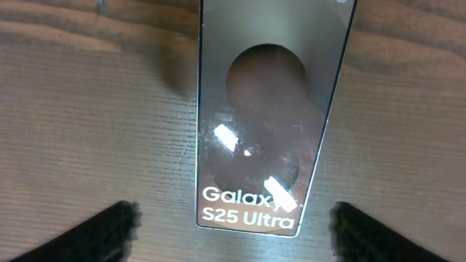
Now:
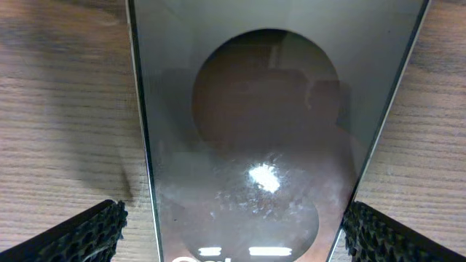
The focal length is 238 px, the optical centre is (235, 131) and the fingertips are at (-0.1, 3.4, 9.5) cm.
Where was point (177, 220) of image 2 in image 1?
[210, 158]
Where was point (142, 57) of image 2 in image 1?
[202, 58]
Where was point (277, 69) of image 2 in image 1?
[272, 66]
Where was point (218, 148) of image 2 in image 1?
[238, 111]
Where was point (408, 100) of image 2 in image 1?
[350, 87]
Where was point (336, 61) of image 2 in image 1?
[305, 63]
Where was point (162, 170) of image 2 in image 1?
[204, 121]
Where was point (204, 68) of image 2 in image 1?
[233, 63]
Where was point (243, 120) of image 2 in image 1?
[253, 95]
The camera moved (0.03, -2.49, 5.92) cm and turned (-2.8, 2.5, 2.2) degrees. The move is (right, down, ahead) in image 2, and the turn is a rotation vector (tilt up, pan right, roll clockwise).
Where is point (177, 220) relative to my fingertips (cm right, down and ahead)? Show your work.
Match in image 1: (210, 158)
Lens distortion: small
Corrected for the turn = (210, 158) rotated by (2.8, -2.5, -2.2) degrees = (200, 148)
Parallax in y = 148 − 220 = -72 px
Pixels from centre = 148 − 131 = 17 px
Depth = (focal length × move down − pixels from centre × move ahead) / parallax = (238 × (-2.49) − 17 × 5.92) / (-72) = (-592.62 − 100.64) / (-72) = -693.26 / (-72) = 9.6 cm
Right of the camera = (x − centre x) × depth / focal length = (177 − 235) × 9.6 / 238 = -2.3 cm
Down from the camera = (y − centre y) × depth / focal length = (220 − 131) × 9.6 / 238 = 3.6 cm
Offset = (right, down, depth) − fingertips = (-2.3, 3.6, 9.6) − (-0.1, 3.4, 9.5) = (-2.2, 0.2, 0.1) cm
Would the fingertips close on that exact spot? maybe
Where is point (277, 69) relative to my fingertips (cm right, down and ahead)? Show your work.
Match in image 1: (272, 66)
Lens distortion: small
Corrected for the turn = (272, 66) rotated by (2.8, -2.5, -2.2) degrees = (259, 53)
Parallax in x = 259 − 277 = -18 px
Pixels from centre = 259 − 235 = 24 px
Depth = (focal length × move right − pixels from centre × move ahead) / parallax = (238 × 0.03 − 24 × 5.92) / (-18) = (7.14 − 142.08) / (-18) = -134.94 / (-18) = 7.5 cm
Right of the camera = (x − centre x) × depth / focal length = (277 − 235) × 7.5 / 238 = 1.3 cm
Down from the camera = (y − centre y) × depth / focal length = (69 − 131) × 7.5 / 238 = -2.0 cm
Offset = (right, down, depth) − fingertips = (1.3, -2.0, 7.5) − (-0.1, 3.4, 9.5) = (1.4, -5.4, -2.0) cm
Would the fingertips close on that exact spot? no
